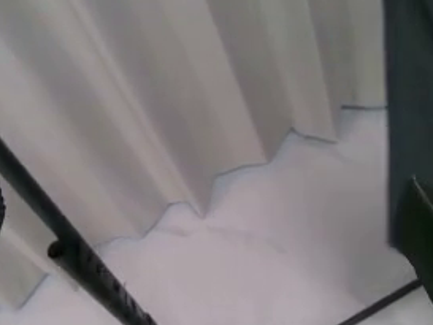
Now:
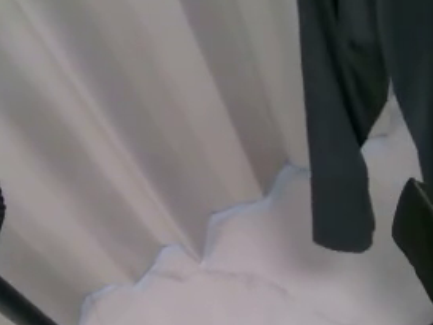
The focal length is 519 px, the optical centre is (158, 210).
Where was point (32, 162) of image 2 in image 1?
[50, 110]
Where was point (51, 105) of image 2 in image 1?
[70, 57]
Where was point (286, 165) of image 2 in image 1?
[291, 132]
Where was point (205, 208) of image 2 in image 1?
[211, 169]
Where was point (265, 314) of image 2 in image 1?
[261, 268]
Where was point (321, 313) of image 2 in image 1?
[313, 268]
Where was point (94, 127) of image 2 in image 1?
[109, 81]
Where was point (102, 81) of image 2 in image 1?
[118, 37]
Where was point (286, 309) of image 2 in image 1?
[280, 264]
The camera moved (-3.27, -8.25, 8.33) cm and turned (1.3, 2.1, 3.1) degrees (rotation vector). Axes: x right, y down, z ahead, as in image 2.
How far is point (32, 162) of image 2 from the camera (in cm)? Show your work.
Match in image 1: (50, 110)
Lens distortion: small
Corrected for the turn = (50, 110) rotated by (-1.3, -2.1, -3.1) degrees = (25, 128)
Parallax in y = 128 - 162 = -34 px
Pixels from centre = 128 - 210 = -82 px
Depth = (focal length * move down - pixels from centre * move ahead) / parallax = (519 * (-8.25) - (-82) * 8.33) / (-34) = (-4281.75 - (-683.06)) / (-34) = -3598.69 / (-34) = 105.8 cm
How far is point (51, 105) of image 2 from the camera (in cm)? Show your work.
Match in image 1: (70, 57)
Lens distortion: small
Corrected for the turn = (70, 57) rotated by (-1.3, -2.1, -3.1) degrees = (43, 74)
Parallax in y = 74 - 105 = -31 px
Pixels from centre = 74 - 210 = -136 px
Depth = (focal length * move down - pixels from centre * move ahead) / parallax = (519 * (-8.25) - (-136) * 8.33) / (-31) = (-4281.75 - (-1132.88)) / (-31) = -3148.87 / (-31) = 101.6 cm
